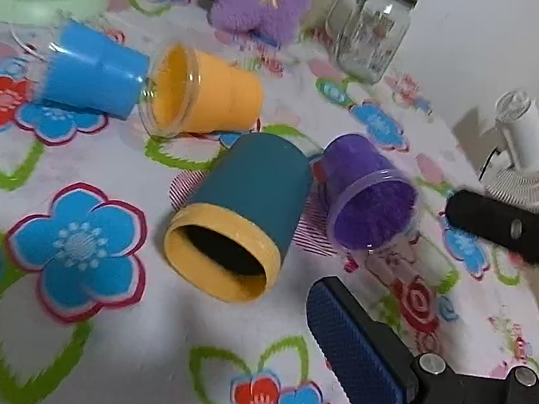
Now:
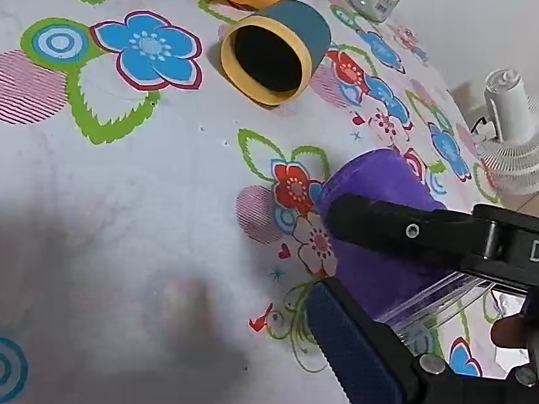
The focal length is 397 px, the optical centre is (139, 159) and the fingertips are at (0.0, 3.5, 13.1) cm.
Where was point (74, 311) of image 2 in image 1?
out of view
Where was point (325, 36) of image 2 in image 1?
[303, 182]
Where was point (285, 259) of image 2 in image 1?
out of view
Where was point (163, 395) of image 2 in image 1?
out of view
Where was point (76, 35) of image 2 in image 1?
out of view
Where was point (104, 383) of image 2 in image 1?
out of view
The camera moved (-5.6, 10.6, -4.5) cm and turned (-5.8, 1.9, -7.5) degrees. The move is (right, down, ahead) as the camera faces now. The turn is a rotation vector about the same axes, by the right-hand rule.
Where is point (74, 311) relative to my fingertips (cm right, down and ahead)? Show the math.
Match in image 1: out of view, so can't triangulate
Depth by eye: about 15.5 cm
Right of the camera: about -2.7 cm
Down from the camera: about 6.3 cm
From the fingertips = (right, down, depth) - fingertips = (-2.7, 6.3, 15.5) - (0.0, 3.5, 13.1) = (-2.7, 2.8, 2.4) cm
Between the fingers? no
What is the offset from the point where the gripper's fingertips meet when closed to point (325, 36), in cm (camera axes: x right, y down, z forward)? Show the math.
Match in image 1: (303, 182)
Lens distortion: too large to triangulate
Depth by eye: about 29.3 cm
Right of the camera: about 15.5 cm
Down from the camera: about -10.2 cm
From the fingertips = (right, down, depth) - fingertips = (15.5, -10.2, 29.3) - (0.0, 3.5, 13.1) = (15.5, -13.7, 16.2) cm
Between the fingers? no
